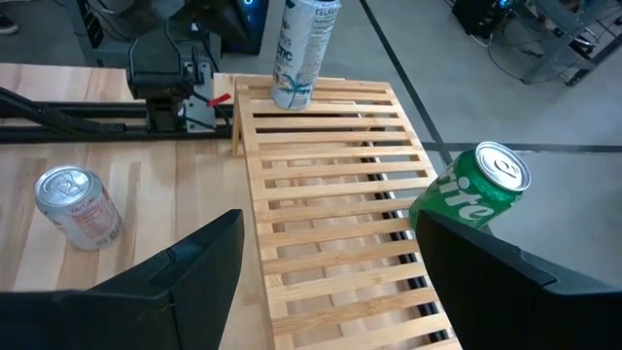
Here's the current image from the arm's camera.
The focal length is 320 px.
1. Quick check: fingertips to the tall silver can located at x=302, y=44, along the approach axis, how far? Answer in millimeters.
~284 mm
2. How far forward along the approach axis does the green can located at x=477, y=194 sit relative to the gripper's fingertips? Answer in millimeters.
~161 mm
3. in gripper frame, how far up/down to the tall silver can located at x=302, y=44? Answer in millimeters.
up: 65 mm
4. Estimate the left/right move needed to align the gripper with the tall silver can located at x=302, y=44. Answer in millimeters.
left: 19 mm
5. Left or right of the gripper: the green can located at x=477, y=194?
right
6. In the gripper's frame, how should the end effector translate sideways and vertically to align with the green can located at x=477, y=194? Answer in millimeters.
right: 139 mm, then down: 62 mm
